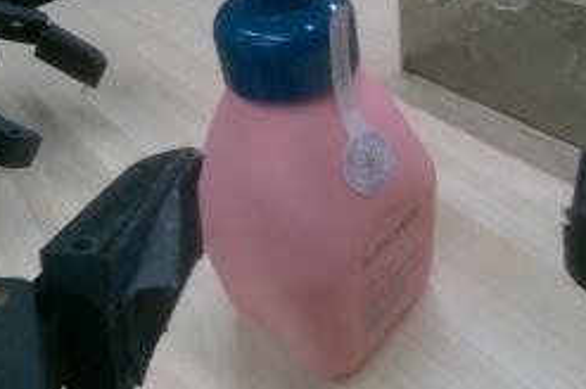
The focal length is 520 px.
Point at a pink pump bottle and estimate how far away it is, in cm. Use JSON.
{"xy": [316, 176], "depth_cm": 13.9}
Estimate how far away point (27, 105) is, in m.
0.356
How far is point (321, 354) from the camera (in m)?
0.174
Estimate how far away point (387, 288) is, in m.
0.176
